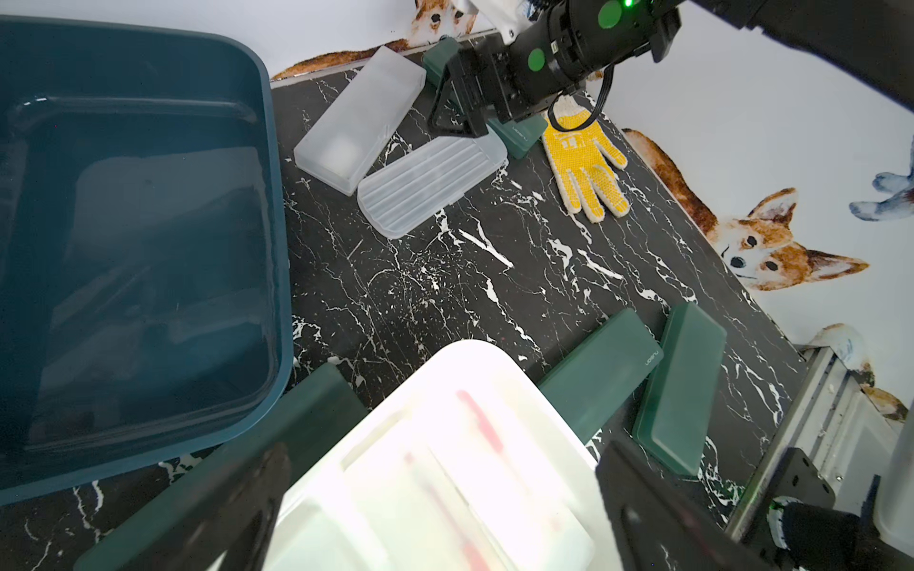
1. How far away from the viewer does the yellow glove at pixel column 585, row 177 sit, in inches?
about 19.0 in
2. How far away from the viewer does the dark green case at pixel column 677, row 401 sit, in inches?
about 14.6 in
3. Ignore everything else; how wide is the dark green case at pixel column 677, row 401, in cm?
about 8.1 cm
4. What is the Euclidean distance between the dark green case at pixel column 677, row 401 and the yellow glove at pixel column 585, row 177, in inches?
about 12.0 in
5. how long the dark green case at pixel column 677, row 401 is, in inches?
about 7.8 in
